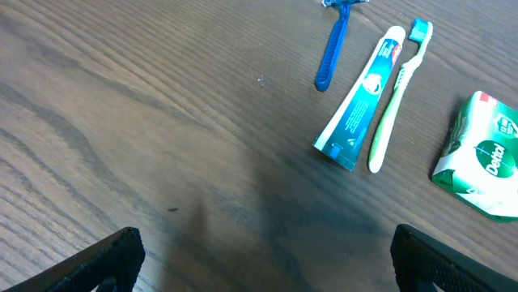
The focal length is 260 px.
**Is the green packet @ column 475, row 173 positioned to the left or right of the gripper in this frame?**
Right.

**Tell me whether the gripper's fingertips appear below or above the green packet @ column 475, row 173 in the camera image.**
Below.

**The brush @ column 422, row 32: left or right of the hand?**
Right.

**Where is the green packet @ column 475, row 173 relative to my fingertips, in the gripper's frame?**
Right: 0.144m / down: 0.020m / forward: 0.078m.

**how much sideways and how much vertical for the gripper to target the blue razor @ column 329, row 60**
Right: 0.059m / up: 0.039m.

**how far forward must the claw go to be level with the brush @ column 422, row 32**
0.206m.

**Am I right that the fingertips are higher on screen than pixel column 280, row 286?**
Yes.

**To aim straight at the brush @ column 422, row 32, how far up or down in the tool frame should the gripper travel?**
Up: 0.061m.

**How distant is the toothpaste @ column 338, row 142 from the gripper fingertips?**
0.115m.

